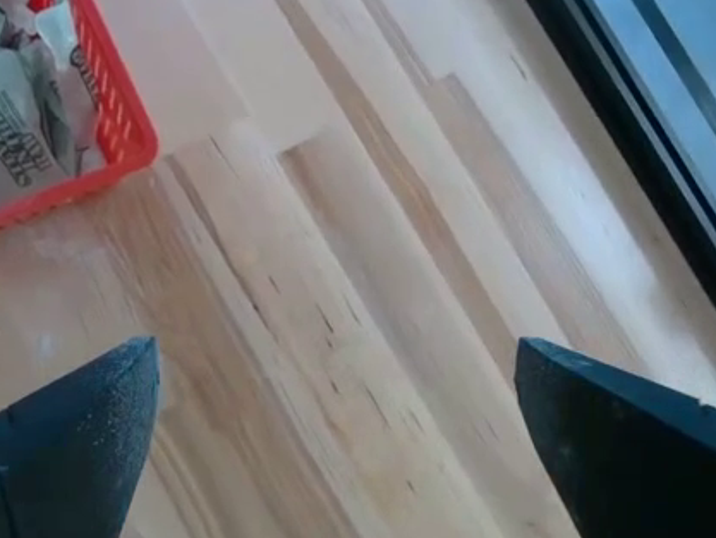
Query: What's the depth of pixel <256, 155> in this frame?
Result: About 260mm.
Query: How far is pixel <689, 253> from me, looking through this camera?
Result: About 339mm.
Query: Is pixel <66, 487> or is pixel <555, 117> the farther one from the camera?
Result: Pixel <555, 117>.
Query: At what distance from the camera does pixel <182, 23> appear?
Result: About 257mm.
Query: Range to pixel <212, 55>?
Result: About 259mm.
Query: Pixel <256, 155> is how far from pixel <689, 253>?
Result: About 252mm.
